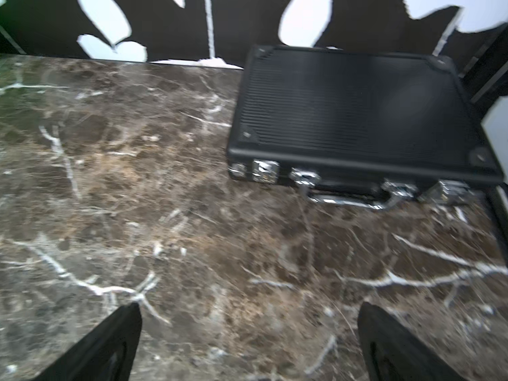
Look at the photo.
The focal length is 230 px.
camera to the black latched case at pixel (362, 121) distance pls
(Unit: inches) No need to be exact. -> 11 in
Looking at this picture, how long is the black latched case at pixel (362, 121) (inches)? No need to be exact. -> 11 in
